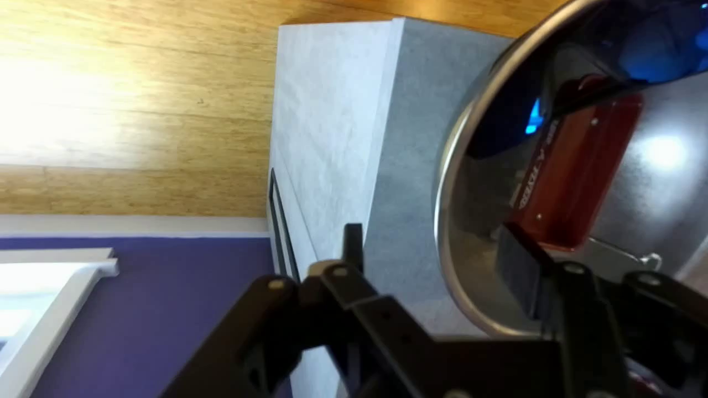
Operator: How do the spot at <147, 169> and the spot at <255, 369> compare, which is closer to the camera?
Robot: The spot at <255, 369> is closest.
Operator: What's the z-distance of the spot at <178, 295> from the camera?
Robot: It's 0.733 metres away.
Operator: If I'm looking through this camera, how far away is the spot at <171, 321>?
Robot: The spot at <171, 321> sits about 0.668 metres away.
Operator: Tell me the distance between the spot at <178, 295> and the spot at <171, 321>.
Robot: Approximately 0.073 metres.
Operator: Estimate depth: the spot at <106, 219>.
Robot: Its depth is about 0.943 metres.
